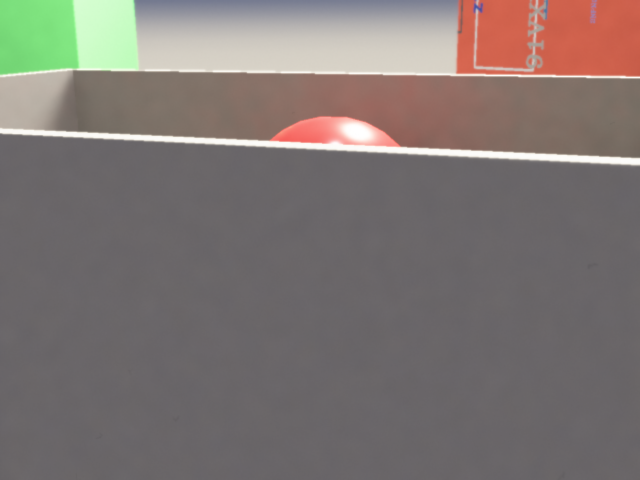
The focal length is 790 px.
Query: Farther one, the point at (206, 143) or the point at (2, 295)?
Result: the point at (2, 295)
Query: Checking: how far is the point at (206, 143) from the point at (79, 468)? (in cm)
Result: Roughly 8.7 cm in a straight line.
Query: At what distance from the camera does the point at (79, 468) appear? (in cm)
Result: Its depth is about 18.6 cm.
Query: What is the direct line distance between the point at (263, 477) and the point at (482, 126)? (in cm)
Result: Straight line: 20.1 cm.
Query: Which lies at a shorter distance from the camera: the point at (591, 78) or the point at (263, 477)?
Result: The point at (263, 477) is the nearer one.
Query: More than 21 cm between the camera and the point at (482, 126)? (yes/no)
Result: yes
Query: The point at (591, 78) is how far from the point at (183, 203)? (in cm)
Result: ~20.6 cm
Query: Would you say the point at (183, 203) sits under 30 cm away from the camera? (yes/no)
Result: yes
